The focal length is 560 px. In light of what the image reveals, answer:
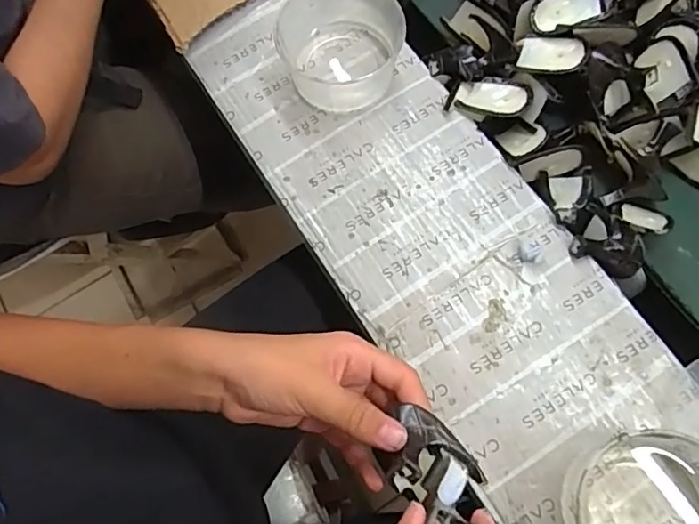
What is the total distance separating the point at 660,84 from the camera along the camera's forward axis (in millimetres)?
475

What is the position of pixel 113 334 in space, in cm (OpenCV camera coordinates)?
(-16.0, 4.9, 37.7)

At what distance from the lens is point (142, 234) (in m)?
1.070

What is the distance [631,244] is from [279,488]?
0.428m

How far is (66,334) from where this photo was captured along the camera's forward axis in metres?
0.389

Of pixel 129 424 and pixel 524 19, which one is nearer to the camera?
pixel 129 424

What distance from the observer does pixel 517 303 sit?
0.482 m

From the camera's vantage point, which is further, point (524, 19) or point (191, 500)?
point (524, 19)

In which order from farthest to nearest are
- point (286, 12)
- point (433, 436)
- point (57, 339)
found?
1. point (286, 12)
2. point (57, 339)
3. point (433, 436)

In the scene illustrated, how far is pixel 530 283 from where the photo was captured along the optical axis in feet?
1.596

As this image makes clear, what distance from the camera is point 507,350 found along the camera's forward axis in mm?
471

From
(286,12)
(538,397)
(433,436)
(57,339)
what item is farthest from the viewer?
(286,12)

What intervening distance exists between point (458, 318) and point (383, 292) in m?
0.067

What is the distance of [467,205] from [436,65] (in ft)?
0.495

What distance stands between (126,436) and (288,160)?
0.924ft

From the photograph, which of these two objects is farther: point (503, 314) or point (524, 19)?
point (524, 19)

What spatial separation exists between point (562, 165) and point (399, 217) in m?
0.166

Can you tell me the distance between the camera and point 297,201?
52.1 centimetres

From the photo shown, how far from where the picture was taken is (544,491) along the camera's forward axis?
44.4 cm

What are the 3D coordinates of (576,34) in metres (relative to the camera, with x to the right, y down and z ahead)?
(0.208, -0.210, 0.503)

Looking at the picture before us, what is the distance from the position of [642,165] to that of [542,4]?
0.180 meters

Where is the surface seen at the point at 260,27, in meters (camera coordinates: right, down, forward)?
(-0.097, -0.256, 0.589)

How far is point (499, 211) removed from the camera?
1.659 feet
